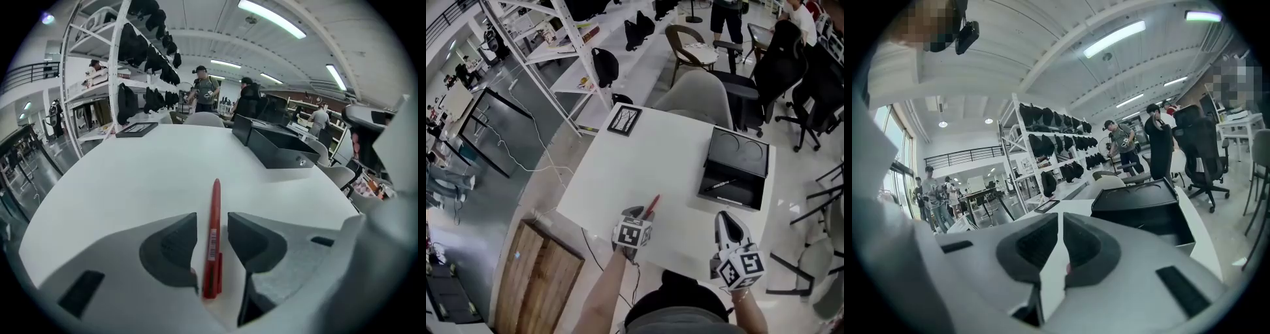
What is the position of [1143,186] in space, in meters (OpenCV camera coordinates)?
(0.285, 0.075, 0.279)

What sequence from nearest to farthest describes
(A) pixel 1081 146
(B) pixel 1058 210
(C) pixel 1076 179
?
(B) pixel 1058 210 < (C) pixel 1076 179 < (A) pixel 1081 146

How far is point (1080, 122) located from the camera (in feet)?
6.685

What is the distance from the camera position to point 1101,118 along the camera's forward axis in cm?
429.5

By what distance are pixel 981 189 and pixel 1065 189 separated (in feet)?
4.500

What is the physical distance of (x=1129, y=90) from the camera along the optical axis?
8.670 feet

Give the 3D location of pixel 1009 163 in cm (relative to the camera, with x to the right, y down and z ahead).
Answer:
(-72.7, -1.0, 129.0)

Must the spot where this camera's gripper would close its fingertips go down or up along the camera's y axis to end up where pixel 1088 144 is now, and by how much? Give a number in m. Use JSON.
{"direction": "up", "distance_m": 0.449}

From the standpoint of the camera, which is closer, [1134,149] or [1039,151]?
[1039,151]

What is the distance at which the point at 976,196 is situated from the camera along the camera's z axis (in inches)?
47.91

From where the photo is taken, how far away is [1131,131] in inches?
66.65

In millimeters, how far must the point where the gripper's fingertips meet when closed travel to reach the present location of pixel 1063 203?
523

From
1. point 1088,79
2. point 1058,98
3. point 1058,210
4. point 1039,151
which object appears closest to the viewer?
point 1058,210

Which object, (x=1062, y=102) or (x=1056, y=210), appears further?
(x=1062, y=102)

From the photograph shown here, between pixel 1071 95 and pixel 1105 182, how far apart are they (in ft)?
9.382

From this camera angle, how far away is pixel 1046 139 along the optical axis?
3.469ft

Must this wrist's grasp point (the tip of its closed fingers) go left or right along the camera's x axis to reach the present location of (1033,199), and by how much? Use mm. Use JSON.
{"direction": "left", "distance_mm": 359}

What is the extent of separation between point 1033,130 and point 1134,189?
50.91 inches

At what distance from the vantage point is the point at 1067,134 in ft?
4.920

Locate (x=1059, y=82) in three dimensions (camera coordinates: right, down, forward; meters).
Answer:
(-0.033, -1.923, 1.879)

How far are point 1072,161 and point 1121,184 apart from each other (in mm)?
851

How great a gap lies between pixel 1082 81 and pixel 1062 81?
58.2 cm

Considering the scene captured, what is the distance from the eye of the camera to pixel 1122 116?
393.3 centimetres

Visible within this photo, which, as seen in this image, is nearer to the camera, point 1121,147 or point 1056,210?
point 1056,210

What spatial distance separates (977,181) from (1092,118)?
489.2 centimetres

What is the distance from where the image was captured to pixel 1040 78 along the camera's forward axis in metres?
1.633

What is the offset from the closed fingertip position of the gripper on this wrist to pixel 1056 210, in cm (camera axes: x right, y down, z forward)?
(-1.6, 20.8, 42.3)
